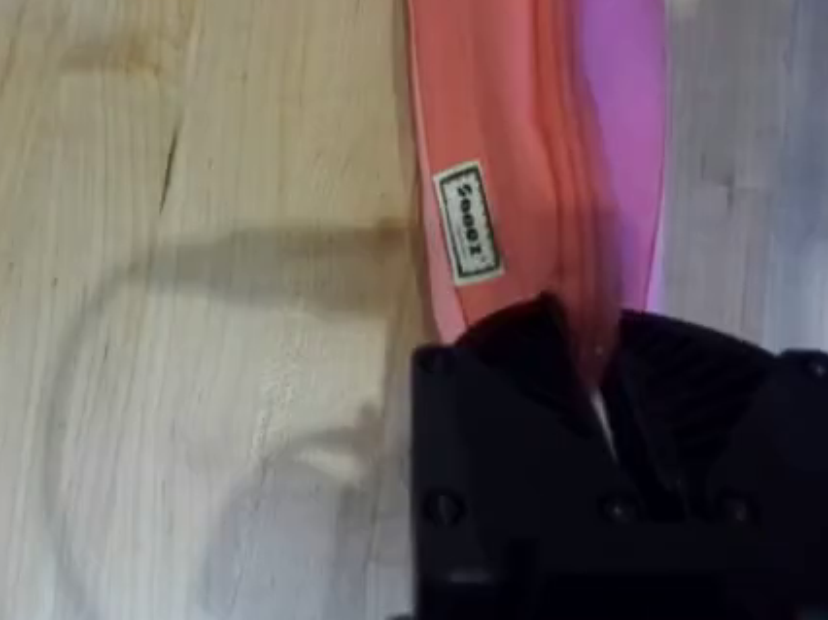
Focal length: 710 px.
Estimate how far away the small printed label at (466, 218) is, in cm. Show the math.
True span: about 3.7 cm
Endpoints: (455, 167), (480, 281)
Span in pixels = sqrt((480 - 455)^2 + (281 - 167)^2) = 117 px
Depth = focal length * true span / span in pixels = 710 * 3.7 / 117 = 22.5 cm
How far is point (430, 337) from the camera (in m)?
0.26
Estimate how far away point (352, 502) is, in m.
0.25
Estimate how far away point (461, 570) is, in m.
0.10
